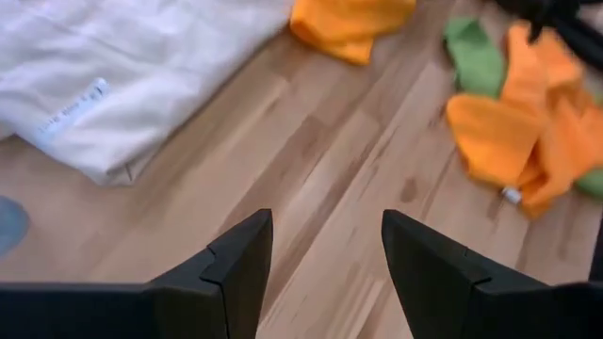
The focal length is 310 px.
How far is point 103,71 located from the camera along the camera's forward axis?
0.956 ft

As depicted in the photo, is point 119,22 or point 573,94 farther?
point 573,94

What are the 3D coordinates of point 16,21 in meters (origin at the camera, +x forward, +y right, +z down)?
(0.268, -0.253, -0.133)

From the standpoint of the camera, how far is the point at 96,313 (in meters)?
0.034

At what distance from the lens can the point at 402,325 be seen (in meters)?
0.319

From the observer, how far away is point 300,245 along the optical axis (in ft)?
1.059

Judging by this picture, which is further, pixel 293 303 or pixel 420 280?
pixel 293 303

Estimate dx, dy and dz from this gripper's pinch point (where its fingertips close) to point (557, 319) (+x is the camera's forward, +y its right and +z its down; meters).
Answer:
(-0.068, 0.025, 0.001)

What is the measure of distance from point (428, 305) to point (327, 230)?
26.1 centimetres

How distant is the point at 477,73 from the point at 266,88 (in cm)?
29.7

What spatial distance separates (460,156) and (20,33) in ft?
1.601

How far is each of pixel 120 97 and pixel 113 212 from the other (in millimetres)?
112

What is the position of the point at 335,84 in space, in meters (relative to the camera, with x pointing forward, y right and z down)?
(0.398, 0.042, -0.115)

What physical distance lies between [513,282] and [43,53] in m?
0.371

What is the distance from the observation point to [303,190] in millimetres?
343

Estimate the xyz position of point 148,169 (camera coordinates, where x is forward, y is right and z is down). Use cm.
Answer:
(31.5, -16.1, -0.2)

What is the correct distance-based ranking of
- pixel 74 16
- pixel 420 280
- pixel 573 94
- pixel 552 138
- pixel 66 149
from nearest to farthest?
pixel 420 280
pixel 66 149
pixel 74 16
pixel 552 138
pixel 573 94

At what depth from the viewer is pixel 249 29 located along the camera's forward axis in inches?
14.02

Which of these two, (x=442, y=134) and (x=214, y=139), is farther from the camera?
(x=442, y=134)

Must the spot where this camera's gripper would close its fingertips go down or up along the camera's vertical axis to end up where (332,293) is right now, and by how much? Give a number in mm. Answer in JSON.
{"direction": "down", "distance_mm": 106}

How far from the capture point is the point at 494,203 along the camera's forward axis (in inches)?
15.38

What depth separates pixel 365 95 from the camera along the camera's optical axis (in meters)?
0.403

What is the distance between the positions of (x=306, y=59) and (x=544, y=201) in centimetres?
35.1

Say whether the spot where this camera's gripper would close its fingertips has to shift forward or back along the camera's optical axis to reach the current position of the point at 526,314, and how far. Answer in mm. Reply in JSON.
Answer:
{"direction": "back", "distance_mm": 63}

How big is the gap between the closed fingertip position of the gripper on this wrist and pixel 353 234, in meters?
0.239

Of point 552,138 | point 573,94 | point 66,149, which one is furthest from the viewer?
point 573,94

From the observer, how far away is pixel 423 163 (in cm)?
38.8
